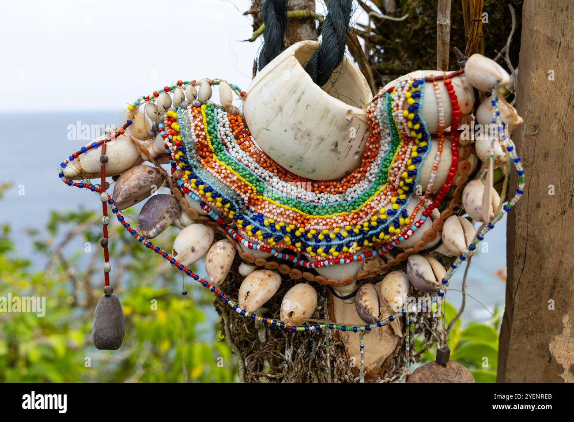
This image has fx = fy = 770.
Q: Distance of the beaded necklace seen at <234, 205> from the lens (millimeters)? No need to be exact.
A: 528
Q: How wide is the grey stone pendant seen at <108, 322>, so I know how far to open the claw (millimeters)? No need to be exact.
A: 21
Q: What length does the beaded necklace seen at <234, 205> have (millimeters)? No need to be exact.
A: 312
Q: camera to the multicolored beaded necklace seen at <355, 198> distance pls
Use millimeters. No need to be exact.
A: 522
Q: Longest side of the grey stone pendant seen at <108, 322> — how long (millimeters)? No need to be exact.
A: 43
